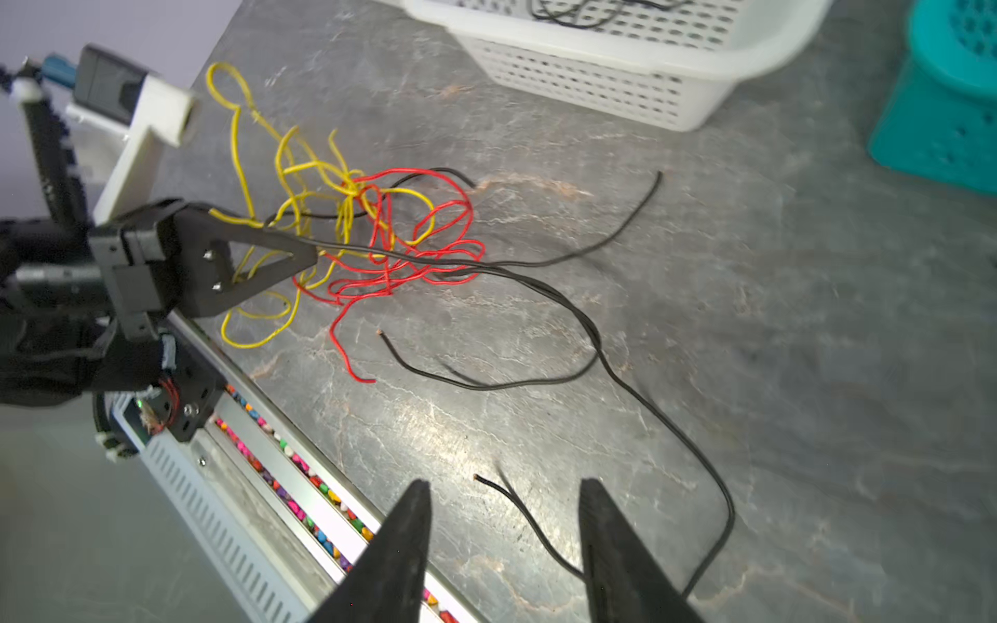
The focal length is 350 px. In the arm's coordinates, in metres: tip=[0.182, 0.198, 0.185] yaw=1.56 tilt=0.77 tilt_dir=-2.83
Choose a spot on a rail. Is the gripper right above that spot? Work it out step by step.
Rail: pixel (301, 486)
Where the gripper would land: (570, 434)
Offset right in the image ≈ -0.244 m
Offset up in the image ≈ -0.047 m
Image right, in the arm's axes = (cos(yaw), sin(yaw)) = (cos(1.56), sin(1.56)) = (0.011, 1.000)
Image up, in the arm's axes = (-sin(yaw), cos(yaw)) = (-1.000, 0.011)
Move = offset right · image right + offset up · image up = -0.244 · (0.011, 1.000) + (-0.047) · (-1.000, 0.011) = (0.044, -0.245) m
New position = tip + move = (0.182, 0.198) + (0.044, -0.245) = (0.226, -0.047) m
Distance to move = √(0.044² + (-0.245)²) = 0.249 m
Lined up (within 0.02 m)? 0.249 ≥ 0.02, so no
